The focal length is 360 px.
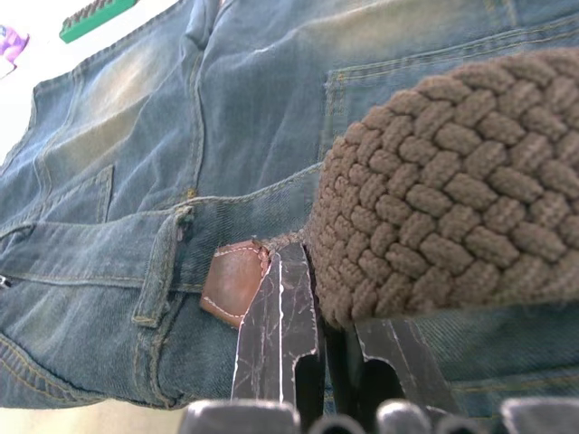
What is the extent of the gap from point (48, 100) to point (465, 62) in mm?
444

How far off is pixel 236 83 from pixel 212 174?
0.228 ft

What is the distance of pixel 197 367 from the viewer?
0.134m

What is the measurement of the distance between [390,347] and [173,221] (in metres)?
0.122

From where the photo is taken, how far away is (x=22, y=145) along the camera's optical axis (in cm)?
38.9

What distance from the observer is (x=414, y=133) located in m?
0.060

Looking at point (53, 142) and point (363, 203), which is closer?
point (363, 203)

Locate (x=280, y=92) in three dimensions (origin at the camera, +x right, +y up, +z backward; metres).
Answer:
(-0.006, 0.071, -0.210)

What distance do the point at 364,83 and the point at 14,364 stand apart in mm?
232

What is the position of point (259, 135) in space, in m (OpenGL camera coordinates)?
(-0.018, 0.045, -0.203)

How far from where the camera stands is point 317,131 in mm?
188

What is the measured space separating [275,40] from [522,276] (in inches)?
8.93

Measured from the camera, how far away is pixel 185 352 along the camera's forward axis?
0.139 m

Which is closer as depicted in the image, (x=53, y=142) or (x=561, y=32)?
(x=561, y=32)

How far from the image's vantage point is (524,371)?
109 mm

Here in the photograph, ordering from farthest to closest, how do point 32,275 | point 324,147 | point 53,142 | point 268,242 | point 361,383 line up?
1. point 53,142
2. point 32,275
3. point 324,147
4. point 268,242
5. point 361,383

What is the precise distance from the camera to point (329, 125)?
186 mm

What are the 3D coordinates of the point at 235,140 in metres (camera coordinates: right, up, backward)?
(-0.033, 0.043, -0.210)

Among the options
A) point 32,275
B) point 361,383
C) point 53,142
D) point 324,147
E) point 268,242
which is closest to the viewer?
point 361,383

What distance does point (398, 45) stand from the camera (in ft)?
0.616

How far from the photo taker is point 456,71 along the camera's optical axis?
59mm

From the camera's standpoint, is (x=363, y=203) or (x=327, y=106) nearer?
(x=363, y=203)

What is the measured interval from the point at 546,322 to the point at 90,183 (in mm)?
290
